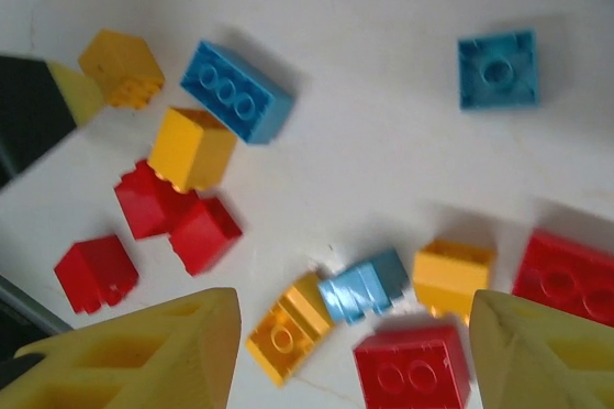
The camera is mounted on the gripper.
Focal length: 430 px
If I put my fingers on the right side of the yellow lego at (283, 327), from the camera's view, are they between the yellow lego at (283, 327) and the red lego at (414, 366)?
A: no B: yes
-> B: yes
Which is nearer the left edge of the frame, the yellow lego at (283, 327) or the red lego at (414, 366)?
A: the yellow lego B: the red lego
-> A: the yellow lego
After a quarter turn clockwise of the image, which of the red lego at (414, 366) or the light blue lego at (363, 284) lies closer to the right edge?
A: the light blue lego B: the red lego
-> A: the light blue lego
